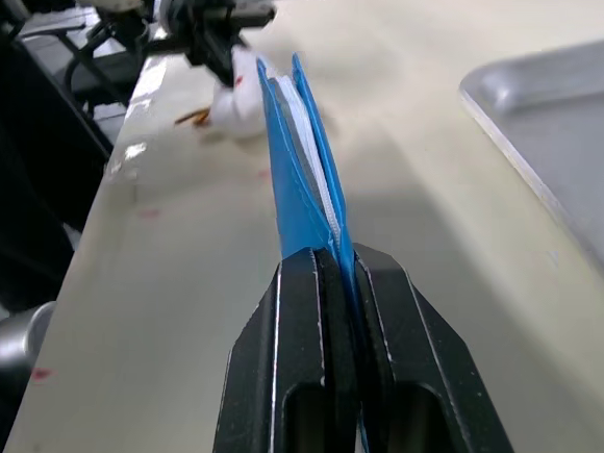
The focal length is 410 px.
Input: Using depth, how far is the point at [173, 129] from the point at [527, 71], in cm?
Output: 27.1 cm
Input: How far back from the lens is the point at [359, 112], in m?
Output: 0.311 m from the camera.
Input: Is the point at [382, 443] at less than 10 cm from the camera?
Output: yes
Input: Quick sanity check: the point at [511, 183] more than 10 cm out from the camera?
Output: yes
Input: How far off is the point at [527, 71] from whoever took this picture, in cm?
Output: Roughly 28.2 cm from the viewpoint.
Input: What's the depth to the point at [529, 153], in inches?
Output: Close to 9.5 in.
